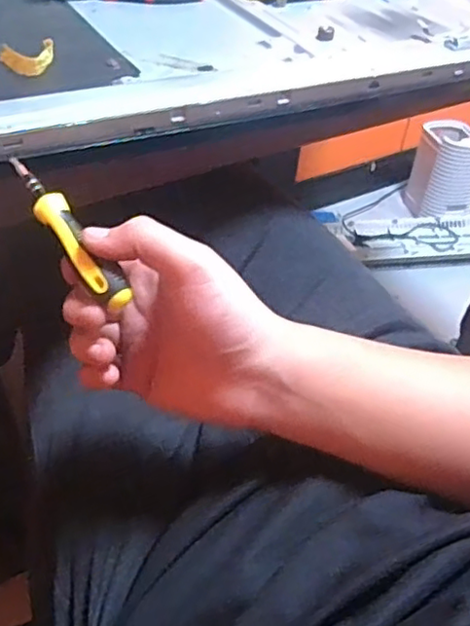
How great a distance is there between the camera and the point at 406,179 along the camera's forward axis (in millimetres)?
1655

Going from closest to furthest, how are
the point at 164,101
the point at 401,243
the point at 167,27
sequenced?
the point at 164,101
the point at 167,27
the point at 401,243

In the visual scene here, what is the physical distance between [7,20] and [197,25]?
0.155 meters

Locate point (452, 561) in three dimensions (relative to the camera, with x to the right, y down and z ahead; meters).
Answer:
(0.088, 0.099, 0.254)

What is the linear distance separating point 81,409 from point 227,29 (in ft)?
1.108

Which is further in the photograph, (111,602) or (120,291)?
(111,602)

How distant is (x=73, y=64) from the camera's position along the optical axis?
44.7 cm

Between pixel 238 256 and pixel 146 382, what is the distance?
0.162 m

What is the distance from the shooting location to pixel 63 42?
1.548 feet

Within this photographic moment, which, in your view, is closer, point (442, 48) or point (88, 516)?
point (88, 516)

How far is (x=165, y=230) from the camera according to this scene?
0.310 metres

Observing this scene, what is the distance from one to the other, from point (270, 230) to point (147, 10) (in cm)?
23.4

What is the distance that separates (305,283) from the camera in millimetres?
489

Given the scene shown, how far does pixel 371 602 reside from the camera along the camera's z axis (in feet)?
0.848

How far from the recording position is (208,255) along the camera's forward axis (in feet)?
1.037

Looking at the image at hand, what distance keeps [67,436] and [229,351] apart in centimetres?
20.9

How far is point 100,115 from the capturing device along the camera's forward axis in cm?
38.8

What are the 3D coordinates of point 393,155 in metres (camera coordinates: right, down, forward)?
(0.415, -0.413, 1.605)

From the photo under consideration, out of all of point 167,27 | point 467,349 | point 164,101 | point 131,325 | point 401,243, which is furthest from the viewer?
point 401,243

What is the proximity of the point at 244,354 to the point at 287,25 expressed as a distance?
353 mm

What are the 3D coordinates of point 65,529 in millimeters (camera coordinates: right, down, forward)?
(-110, 140, 414)

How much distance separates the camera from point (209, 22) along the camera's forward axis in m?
0.535

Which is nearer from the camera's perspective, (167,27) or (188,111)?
(188,111)
